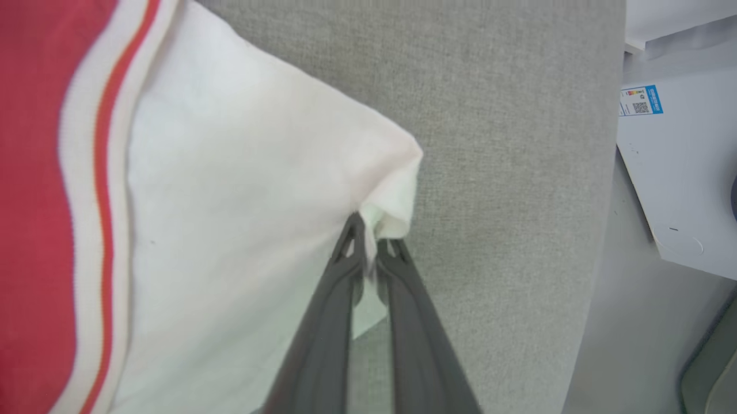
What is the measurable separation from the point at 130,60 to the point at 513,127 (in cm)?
16.5

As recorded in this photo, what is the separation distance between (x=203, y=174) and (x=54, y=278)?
2.14 inches

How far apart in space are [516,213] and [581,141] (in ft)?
0.236

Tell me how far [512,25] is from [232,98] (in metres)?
0.143

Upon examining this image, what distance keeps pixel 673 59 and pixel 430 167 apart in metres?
0.773

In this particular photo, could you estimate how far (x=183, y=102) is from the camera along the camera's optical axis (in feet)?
0.293

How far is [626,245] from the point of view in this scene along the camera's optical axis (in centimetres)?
77.3

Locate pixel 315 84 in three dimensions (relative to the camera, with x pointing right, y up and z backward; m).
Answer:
(-0.020, 0.045, -0.105)

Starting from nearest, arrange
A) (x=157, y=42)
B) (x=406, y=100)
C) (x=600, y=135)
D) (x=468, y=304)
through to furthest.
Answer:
(x=157, y=42) → (x=406, y=100) → (x=468, y=304) → (x=600, y=135)

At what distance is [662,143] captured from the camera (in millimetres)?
587

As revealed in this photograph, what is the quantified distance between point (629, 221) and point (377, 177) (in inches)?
39.04

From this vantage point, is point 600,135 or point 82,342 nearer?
point 82,342

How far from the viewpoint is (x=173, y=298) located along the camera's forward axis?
96 mm

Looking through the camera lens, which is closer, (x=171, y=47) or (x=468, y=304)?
(x=171, y=47)

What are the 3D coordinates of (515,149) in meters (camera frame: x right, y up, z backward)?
(0.081, 0.030, -0.152)

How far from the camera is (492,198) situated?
15.0 centimetres

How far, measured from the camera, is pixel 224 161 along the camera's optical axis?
0.096 metres

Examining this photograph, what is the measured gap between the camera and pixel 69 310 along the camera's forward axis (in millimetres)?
84

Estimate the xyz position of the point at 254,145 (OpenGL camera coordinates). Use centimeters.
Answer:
(-4.0, 2.1, -9.9)

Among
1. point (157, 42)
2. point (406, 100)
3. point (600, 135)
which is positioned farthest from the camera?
point (600, 135)

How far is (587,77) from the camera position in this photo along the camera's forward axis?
0.173 metres

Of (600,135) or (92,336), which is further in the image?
(600,135)

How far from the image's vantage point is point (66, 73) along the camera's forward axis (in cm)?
7.5
